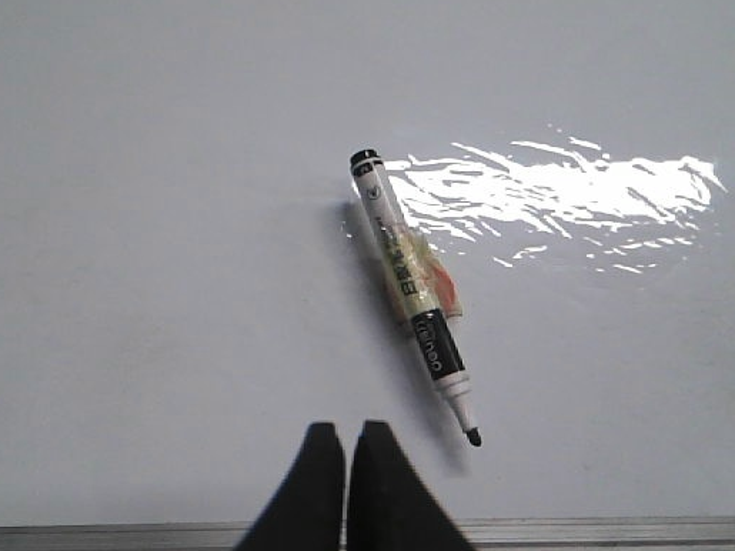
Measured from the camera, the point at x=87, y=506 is 0.275 m away.
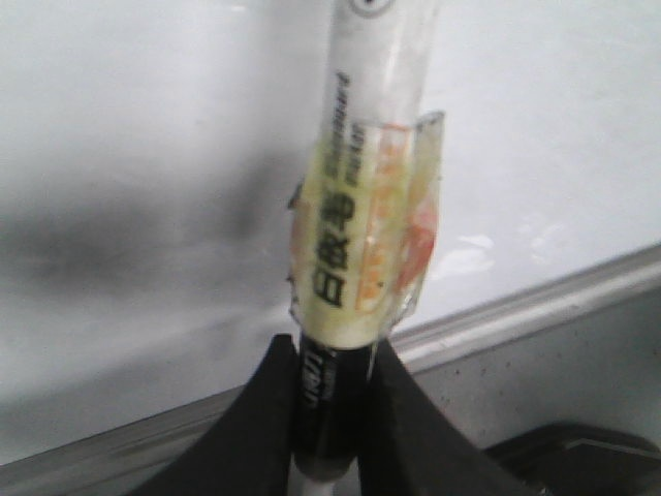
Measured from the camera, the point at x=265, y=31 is 0.108 m away.
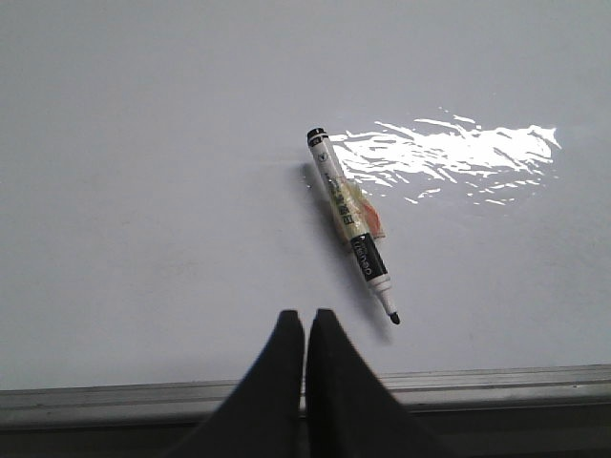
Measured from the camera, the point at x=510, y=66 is 0.379 m away.
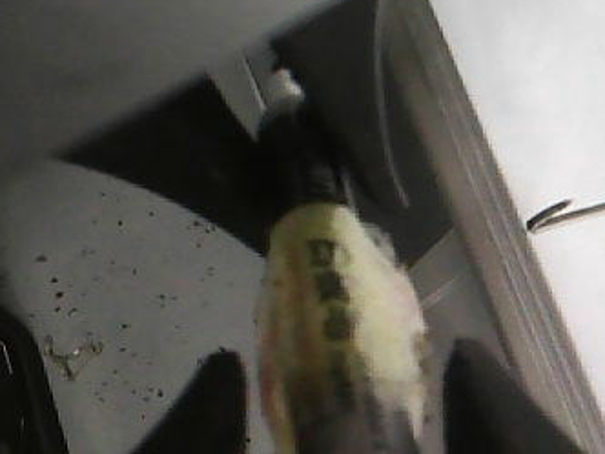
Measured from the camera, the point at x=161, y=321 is 1.077 m away.
